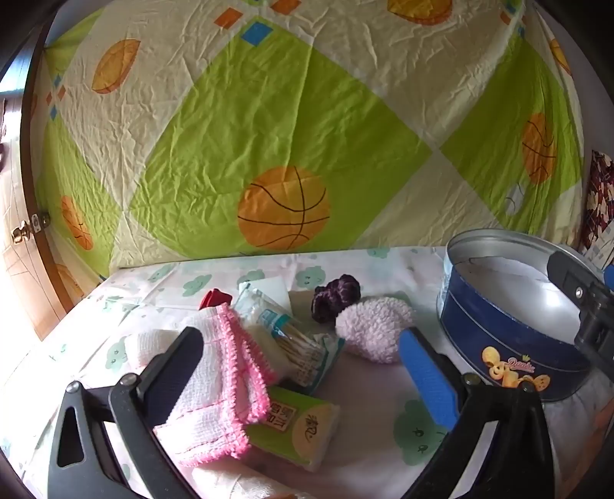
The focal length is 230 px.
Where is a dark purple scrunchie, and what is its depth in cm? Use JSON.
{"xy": [335, 297], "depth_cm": 22.8}
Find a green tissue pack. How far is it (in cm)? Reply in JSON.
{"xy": [299, 422], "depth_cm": 12.5}
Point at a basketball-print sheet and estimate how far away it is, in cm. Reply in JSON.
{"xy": [284, 153], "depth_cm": 30.6}
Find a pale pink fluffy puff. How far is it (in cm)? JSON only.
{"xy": [374, 329], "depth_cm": 19.1}
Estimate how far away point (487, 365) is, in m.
0.138
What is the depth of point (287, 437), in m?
0.116
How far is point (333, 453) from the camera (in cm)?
12.1
